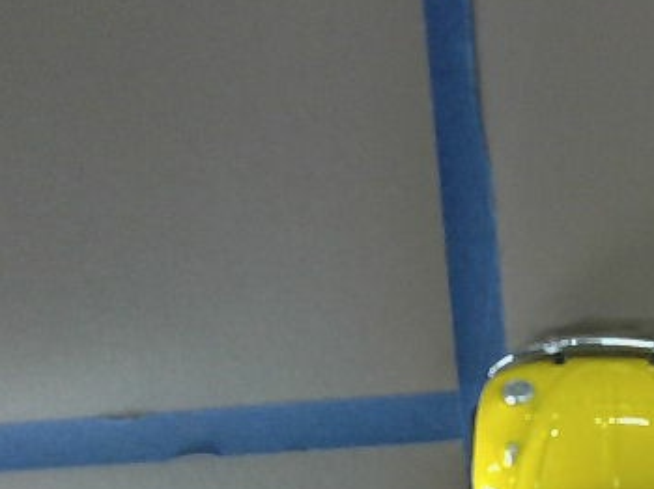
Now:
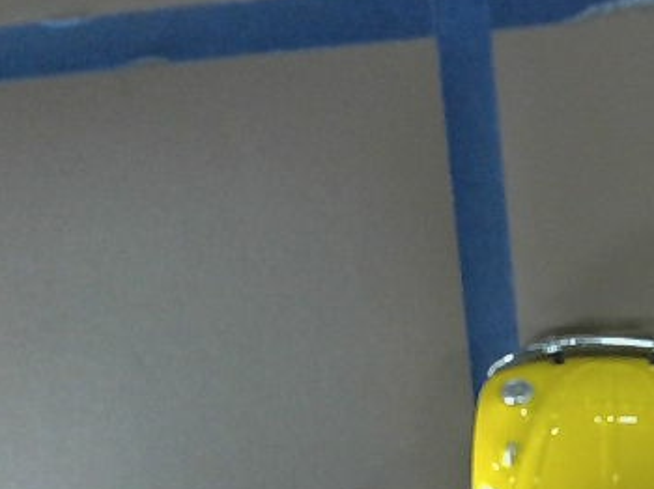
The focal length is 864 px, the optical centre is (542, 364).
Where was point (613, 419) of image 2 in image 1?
moved
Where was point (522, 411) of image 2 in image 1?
moved
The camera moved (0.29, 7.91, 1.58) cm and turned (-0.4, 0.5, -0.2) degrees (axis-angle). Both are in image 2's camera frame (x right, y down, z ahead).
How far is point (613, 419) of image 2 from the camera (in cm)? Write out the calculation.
In image 1: it moved, so can't triangulate
Depth by eye ~ 14.2 cm
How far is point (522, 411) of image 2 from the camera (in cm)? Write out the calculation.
In image 1: it moved, so can't triangulate
Depth by eye ~ 14.7 cm
